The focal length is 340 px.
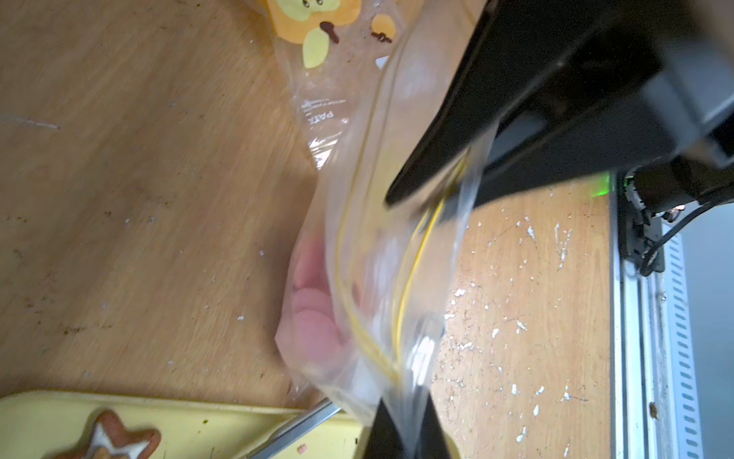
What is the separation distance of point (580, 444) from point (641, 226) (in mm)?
263

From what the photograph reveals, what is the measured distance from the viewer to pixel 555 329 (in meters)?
0.343

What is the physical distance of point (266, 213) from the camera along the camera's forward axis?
28.6cm

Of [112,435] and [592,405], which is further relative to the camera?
[592,405]

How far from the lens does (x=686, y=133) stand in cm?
7.2

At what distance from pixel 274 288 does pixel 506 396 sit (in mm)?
225

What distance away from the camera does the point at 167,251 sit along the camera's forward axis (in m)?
0.259

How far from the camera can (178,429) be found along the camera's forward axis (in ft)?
0.765

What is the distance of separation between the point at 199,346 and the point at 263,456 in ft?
0.262

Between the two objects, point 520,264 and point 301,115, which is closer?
point 301,115

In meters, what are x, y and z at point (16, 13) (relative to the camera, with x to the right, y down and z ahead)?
(-0.254, -0.149, 0.270)

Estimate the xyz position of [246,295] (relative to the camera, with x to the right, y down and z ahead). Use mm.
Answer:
(-87, 45, 266)

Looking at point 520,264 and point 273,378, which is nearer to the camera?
point 273,378

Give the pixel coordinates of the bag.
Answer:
(377, 273)

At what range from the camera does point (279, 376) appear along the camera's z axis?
25.9 cm

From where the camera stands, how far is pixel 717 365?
39.8cm

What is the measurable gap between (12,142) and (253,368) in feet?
0.699

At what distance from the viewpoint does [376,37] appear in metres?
0.368
